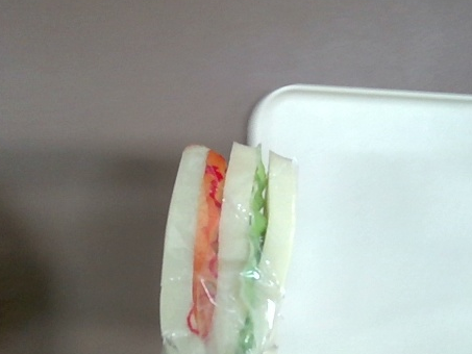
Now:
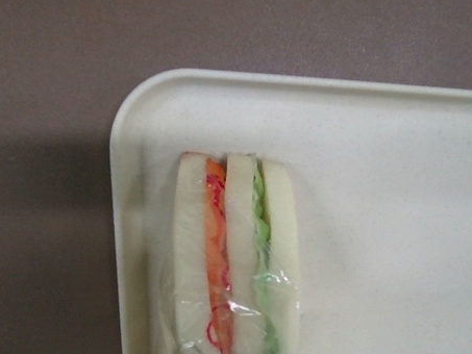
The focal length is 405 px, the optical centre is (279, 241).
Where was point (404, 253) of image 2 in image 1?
[413, 194]
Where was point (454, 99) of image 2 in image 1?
[444, 100]
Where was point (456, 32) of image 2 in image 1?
[445, 61]
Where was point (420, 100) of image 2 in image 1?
[423, 101]
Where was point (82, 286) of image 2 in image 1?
hidden
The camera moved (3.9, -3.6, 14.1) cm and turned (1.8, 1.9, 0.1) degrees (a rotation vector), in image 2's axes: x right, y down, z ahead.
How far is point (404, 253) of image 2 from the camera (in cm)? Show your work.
Match in image 1: (413, 194)
Lens distortion: small
Without the rotation = (413, 194) rotated by (-1.8, -1.9, -0.1) degrees = (398, 207)
Disparity in y = 207 − 253 = -46 px
Pixels from centre = 207 − 241 = -34 px
Depth = (focal length × move down − pixels from centre × move ahead) / disparity = (405 × (-3.6) − (-34) × 14.1) / (-46) = (-1458 − (-479.4)) / (-46) = -978.6 / (-46) = 21.3 cm
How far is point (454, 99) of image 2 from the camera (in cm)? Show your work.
Match in image 1: (444, 100)
Lens distortion: small
Without the rotation = (444, 100) rotated by (-1.8, -1.9, -0.1) degrees = (427, 116)
Disparity in x = 427 − 454 = -27 px
Pixels from centre = 427 − 279 = 148 px
Depth = (focal length × move right − pixels from centre × move ahead) / disparity = (405 × 3.9 − 148 × 14.1) / (-27) = (1579.5 − 2086.8) / (-27) = -507.3 / (-27) = 18.8 cm
